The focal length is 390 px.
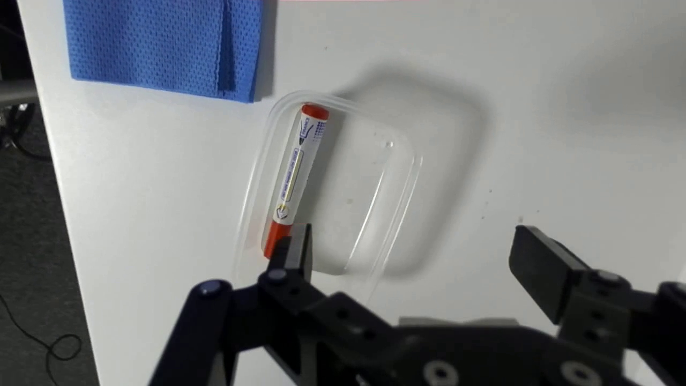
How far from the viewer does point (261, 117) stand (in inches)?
12.10

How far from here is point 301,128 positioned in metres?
0.311

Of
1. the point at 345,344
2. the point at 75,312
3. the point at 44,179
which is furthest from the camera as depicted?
the point at 75,312

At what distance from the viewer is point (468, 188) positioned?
33.7cm

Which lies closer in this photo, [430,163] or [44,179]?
[430,163]

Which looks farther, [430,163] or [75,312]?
[75,312]

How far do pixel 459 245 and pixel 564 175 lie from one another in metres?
0.106

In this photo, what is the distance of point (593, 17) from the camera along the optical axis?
0.950 feet

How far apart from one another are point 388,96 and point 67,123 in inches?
9.73

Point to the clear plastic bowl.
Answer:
(401,212)

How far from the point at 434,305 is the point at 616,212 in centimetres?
18.2

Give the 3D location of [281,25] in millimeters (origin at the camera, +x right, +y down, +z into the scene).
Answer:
(-46, -123, 284)

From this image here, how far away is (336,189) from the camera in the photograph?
332 mm

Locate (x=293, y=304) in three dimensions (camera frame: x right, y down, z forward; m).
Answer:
(-0.013, 0.028, 0.103)

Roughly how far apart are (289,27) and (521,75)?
0.590 feet

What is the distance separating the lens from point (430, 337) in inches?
3.58

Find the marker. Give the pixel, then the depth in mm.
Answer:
(297, 171), 324 mm

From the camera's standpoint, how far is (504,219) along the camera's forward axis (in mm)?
348

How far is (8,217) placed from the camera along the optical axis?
4.335 ft
